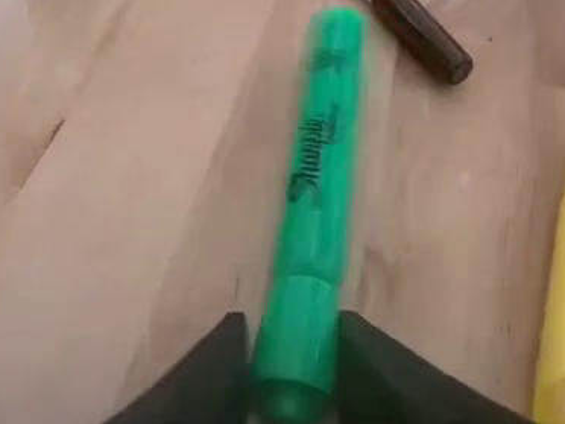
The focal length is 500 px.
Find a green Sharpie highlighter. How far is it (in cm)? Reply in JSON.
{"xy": [295, 360], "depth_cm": 8.9}
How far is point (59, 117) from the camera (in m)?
0.133
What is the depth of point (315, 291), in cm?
9.6
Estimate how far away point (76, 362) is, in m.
0.099
